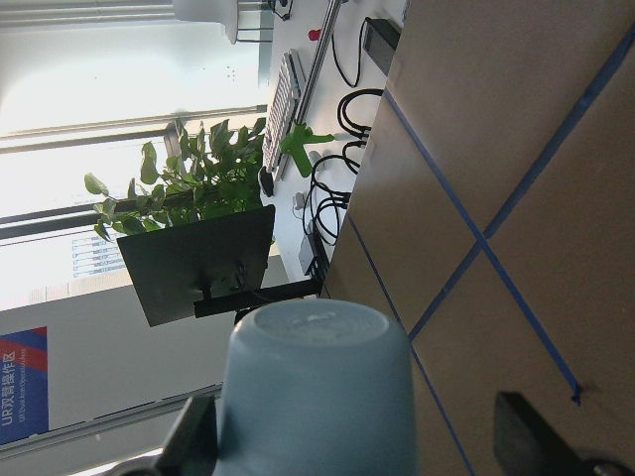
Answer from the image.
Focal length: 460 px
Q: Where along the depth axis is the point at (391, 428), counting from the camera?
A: 13.7 centimetres from the camera.
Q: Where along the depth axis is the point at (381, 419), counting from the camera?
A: 13.4 centimetres from the camera.
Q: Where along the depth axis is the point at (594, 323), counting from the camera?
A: 35.0 centimetres from the camera.
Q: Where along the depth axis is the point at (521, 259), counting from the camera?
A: 40.9 centimetres from the camera.
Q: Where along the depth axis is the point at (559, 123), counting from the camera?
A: 34.6 centimetres from the camera.
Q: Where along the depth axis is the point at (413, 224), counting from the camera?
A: 57.6 centimetres from the camera.
